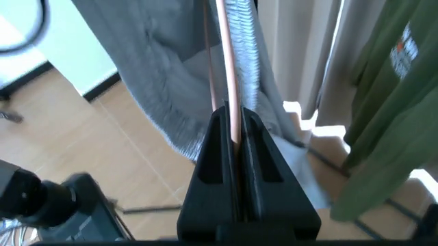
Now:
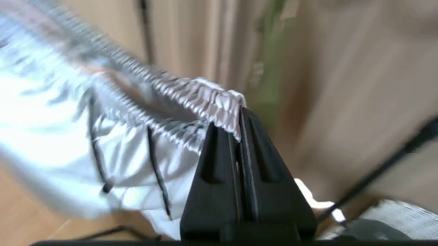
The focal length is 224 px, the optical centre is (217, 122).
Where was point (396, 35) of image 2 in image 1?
out of view
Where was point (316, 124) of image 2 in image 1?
out of view
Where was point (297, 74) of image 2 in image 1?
out of view
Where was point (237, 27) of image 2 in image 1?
out of view
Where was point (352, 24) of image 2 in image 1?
out of view
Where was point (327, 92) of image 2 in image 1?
out of view
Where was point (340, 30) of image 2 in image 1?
out of view
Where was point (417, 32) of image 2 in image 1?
out of view
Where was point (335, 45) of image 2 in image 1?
out of view
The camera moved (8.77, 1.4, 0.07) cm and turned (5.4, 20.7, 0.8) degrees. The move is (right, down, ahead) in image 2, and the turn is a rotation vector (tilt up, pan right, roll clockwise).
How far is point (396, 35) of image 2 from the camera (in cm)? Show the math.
Same point in image 1: out of view, so can't triangulate
Estimated depth ≈ 53.2 cm
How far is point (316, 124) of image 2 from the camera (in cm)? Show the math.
Same point in image 1: out of view, so can't triangulate
Estimated depth ≈ 84.8 cm
